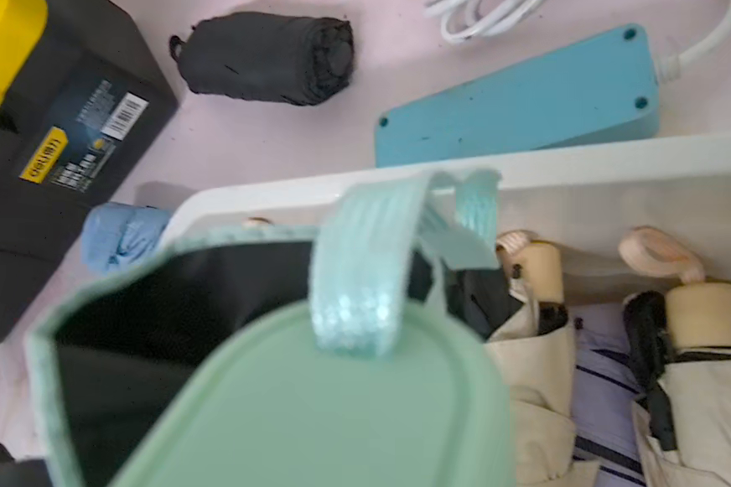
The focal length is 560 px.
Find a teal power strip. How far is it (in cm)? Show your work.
Location: (583, 93)
Endpoints: (395, 108), (656, 79)
Size in pixels = √((656 − 395)² + (108 − 79)²) = 263 px
True size ≈ 14.6 cm
Distance from the camera = focal length × true size ÷ size in pixels = 560 × 14.6 ÷ 263 = 31.1 cm
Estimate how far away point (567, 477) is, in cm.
22.8
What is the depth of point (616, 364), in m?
0.26
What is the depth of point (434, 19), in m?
0.38
